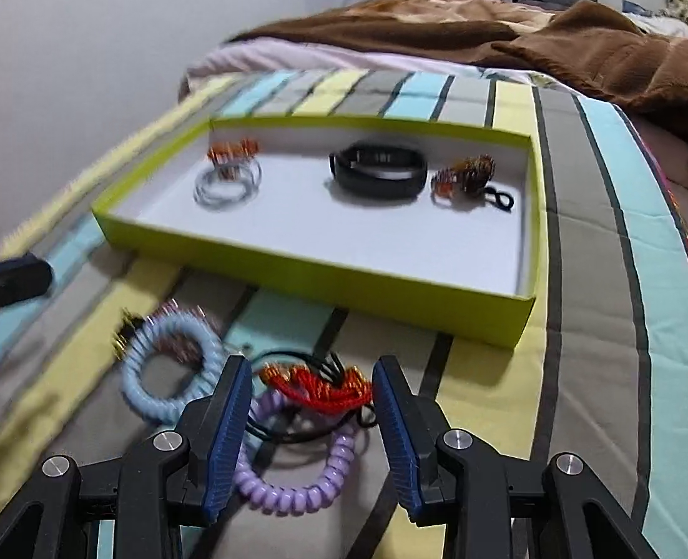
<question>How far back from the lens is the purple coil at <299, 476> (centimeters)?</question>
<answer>13.2 centimeters</answer>
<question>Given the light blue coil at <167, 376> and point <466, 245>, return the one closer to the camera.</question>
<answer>the light blue coil at <167, 376></answer>
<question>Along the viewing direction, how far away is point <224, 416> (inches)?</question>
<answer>3.4 inches</answer>
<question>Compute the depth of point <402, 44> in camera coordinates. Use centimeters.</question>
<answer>68.9 centimeters</answer>
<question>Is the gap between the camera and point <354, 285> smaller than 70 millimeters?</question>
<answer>nope</answer>
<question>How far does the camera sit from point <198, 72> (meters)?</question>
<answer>0.733 meters</answer>
